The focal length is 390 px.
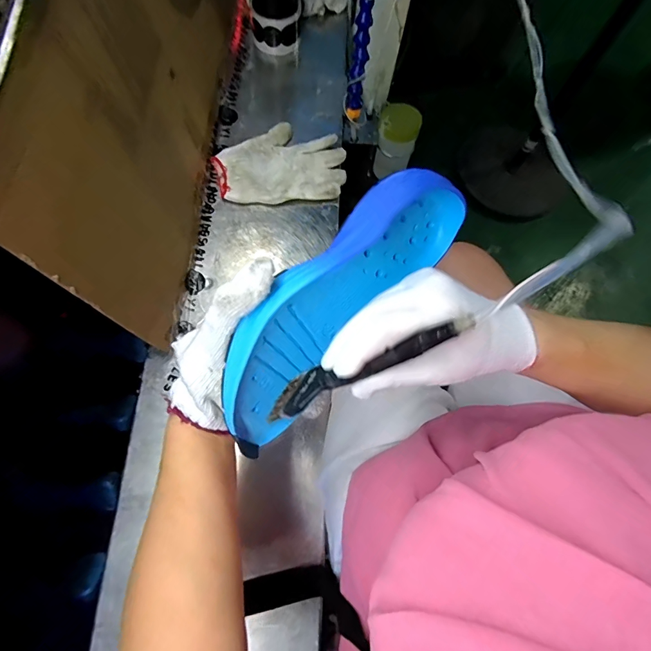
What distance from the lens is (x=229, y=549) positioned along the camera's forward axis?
26.8 centimetres

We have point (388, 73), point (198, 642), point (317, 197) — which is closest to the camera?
point (198, 642)

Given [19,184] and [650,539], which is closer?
[650,539]

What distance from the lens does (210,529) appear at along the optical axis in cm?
26.2

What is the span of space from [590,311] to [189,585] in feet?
4.948

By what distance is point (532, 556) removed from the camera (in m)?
0.200

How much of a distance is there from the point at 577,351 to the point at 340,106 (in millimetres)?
544

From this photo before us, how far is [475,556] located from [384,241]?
0.695ft

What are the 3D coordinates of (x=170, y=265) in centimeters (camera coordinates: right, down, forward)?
(-19.5, -7.5, 48.9)

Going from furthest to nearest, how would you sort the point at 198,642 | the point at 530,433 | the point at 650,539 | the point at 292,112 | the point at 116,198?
the point at 292,112, the point at 116,198, the point at 530,433, the point at 198,642, the point at 650,539

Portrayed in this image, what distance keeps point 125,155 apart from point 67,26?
102 mm

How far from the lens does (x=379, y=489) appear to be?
1.245 ft

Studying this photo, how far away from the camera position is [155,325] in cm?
46.4

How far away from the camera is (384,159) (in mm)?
765

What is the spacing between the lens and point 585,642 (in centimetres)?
16.7

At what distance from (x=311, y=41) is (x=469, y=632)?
2.751 feet

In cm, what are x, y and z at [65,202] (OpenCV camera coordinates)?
(-19.7, -9.3, 29.5)

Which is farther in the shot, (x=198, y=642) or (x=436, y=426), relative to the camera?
(x=436, y=426)

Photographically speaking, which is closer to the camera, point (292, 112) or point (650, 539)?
point (650, 539)

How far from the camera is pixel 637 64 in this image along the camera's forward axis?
1.461m

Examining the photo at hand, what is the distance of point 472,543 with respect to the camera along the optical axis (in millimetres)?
222

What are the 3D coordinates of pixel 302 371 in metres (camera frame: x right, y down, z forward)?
(-0.018, 0.036, 0.304)

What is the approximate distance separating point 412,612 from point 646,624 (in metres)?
0.105
